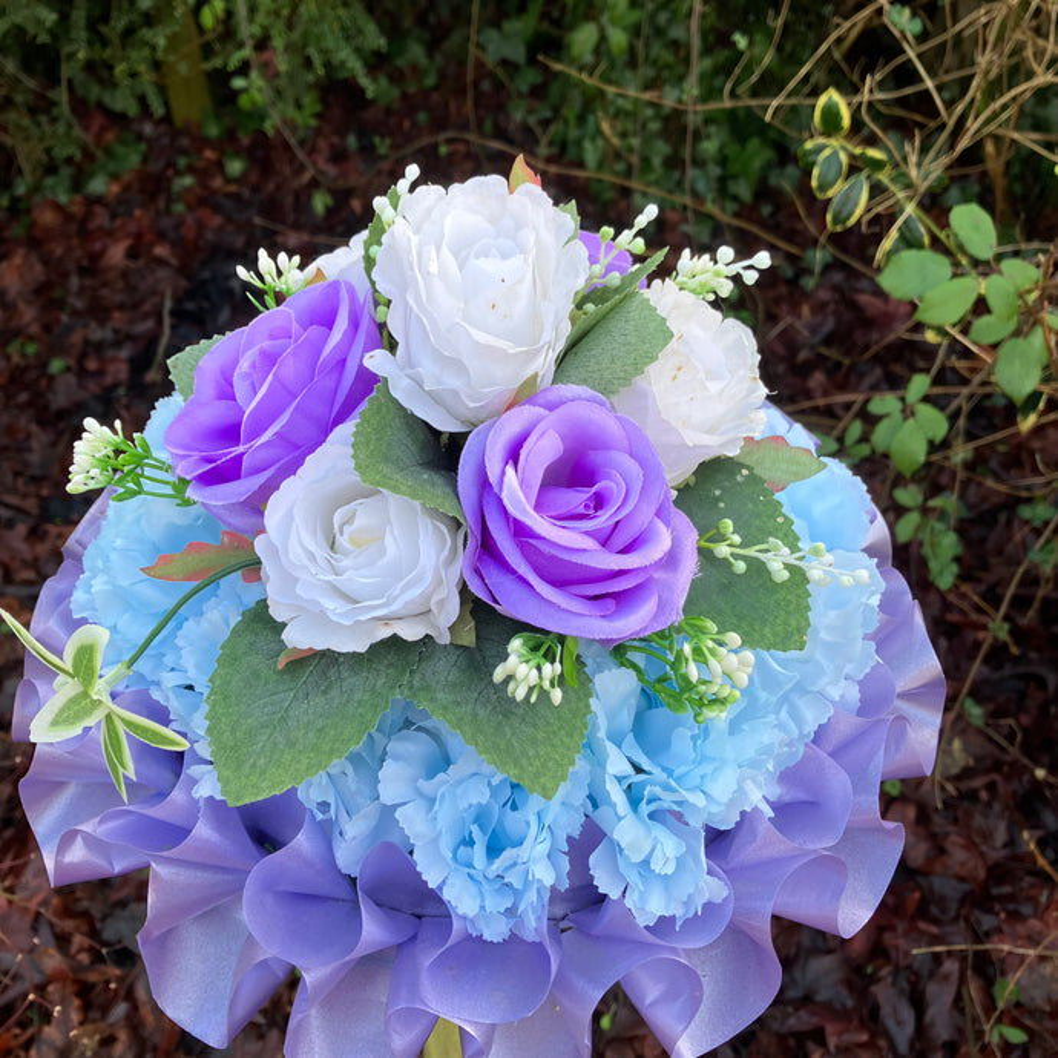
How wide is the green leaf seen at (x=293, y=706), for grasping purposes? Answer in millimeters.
49

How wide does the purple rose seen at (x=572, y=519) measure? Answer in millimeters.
68

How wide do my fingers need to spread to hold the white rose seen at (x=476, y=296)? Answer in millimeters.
54

